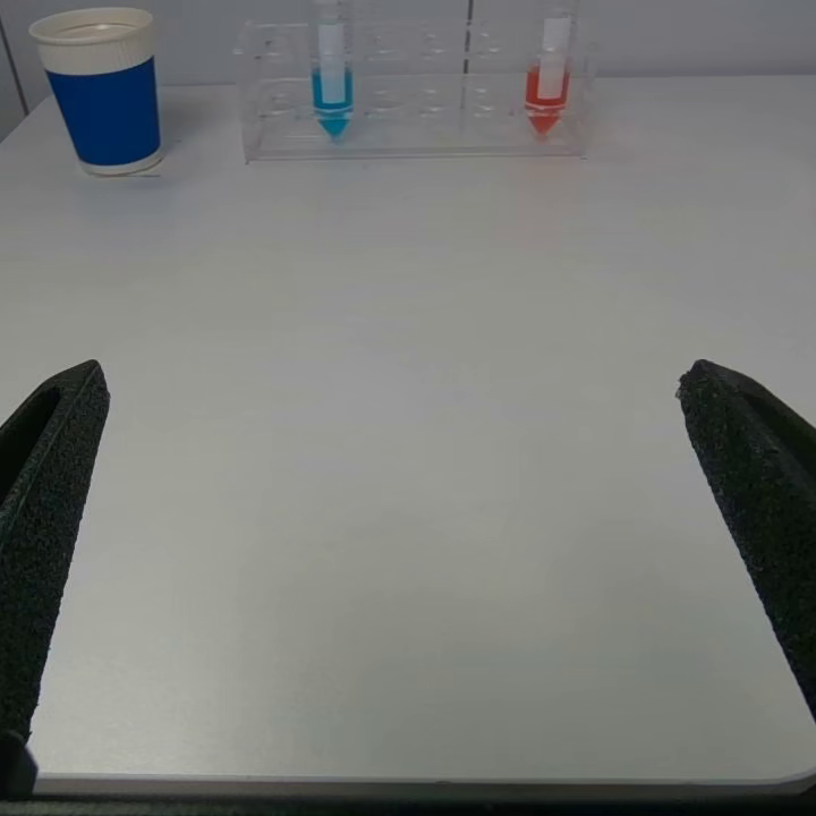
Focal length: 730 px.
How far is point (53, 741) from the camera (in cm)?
21.1
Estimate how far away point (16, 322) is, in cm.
37.5
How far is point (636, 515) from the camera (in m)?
0.268
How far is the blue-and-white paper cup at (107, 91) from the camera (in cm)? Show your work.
True span ≈ 6.5 cm
Opposite edges: (54, 95), (155, 88)
Span in pixels = sqrt((155 - 54)^2 + (95 - 88)^2) = 101 px
Depth = focal length * true span / span in pixels = 730 * 6.5 / 101 = 47.0 cm
